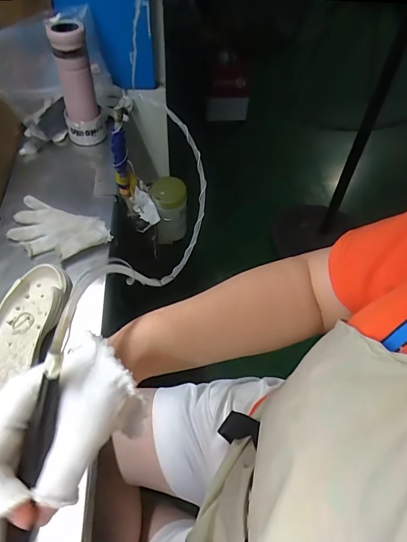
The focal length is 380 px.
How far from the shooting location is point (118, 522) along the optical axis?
54.4 cm

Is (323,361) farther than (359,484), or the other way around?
(323,361)

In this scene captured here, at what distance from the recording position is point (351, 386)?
0.731 feet

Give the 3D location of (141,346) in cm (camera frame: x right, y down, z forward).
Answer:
(-4.5, 5.4, 27.3)

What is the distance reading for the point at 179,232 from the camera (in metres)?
0.88

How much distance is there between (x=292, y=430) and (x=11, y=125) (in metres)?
0.81

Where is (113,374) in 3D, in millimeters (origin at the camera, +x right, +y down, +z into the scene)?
(-56, 64, 235)

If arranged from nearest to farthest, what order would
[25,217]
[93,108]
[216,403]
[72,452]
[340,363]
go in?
[72,452], [340,363], [216,403], [25,217], [93,108]

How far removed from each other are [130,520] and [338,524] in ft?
1.54

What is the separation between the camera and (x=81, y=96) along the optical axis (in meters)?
0.77

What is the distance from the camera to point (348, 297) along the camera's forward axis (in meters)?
0.30

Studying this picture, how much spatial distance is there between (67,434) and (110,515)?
40.1 cm

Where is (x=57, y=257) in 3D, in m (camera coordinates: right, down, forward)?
(-0.246, -0.023, 0.632)

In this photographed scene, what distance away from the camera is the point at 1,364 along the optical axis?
1.690ft

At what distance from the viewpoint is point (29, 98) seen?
2.720 ft

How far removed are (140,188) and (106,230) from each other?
21.1 cm

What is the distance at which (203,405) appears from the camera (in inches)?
21.13

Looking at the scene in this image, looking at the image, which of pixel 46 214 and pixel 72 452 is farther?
pixel 46 214

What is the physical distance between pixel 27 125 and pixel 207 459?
0.76 m

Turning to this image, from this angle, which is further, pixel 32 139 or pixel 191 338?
pixel 32 139

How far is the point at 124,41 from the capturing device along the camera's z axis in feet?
2.93

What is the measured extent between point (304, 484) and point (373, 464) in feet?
0.15

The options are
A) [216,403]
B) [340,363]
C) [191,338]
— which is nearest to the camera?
[340,363]
